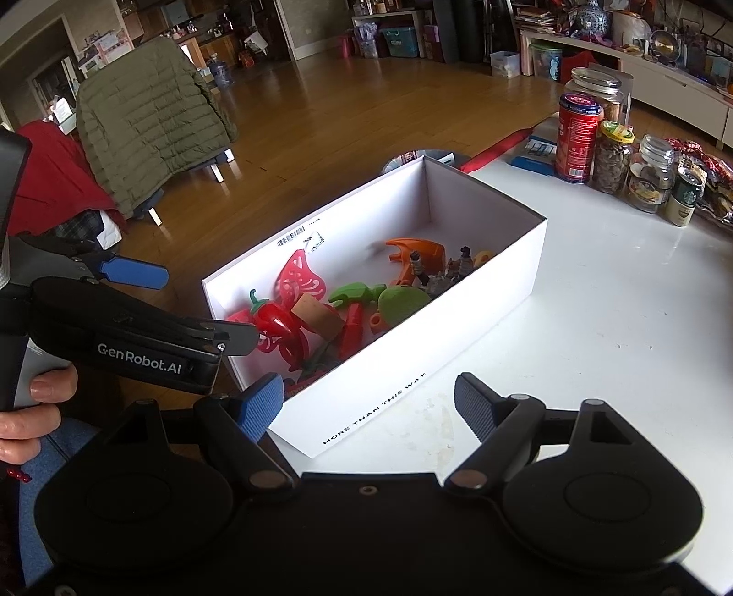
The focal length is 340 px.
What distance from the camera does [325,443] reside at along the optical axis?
0.307m

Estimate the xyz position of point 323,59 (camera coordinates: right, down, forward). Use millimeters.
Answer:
(-545, -2768, 3198)

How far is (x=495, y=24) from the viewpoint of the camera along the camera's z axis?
6.032 ft

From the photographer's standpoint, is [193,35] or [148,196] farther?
[193,35]

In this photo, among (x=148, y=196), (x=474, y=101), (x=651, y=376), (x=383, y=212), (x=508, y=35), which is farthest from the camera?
(x=508, y=35)

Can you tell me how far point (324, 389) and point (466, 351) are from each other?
18.4 cm

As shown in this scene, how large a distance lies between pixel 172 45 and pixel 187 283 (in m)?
1.049

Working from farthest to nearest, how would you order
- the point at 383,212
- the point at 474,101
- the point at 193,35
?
1. the point at 193,35
2. the point at 474,101
3. the point at 383,212

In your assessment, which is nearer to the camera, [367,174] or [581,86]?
[581,86]

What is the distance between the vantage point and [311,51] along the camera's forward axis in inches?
141.03

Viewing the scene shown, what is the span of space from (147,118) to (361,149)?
37.56 inches

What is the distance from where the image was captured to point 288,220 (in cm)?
113.5

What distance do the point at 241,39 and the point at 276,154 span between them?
14.332 feet

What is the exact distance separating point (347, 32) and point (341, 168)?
9.153ft

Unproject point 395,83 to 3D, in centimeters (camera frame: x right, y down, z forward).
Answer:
(16.5, -149.3, 200.5)

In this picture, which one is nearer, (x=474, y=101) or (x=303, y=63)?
(x=474, y=101)

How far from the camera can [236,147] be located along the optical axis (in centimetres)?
178.3

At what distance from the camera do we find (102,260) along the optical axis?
167mm

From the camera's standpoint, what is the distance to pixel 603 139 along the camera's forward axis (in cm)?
42.8

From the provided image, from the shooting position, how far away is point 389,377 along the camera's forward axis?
294 mm

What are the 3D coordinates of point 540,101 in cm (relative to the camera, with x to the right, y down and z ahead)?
(94.8, -111.5, 150.6)

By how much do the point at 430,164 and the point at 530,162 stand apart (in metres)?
0.277

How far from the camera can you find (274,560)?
3.8 centimetres
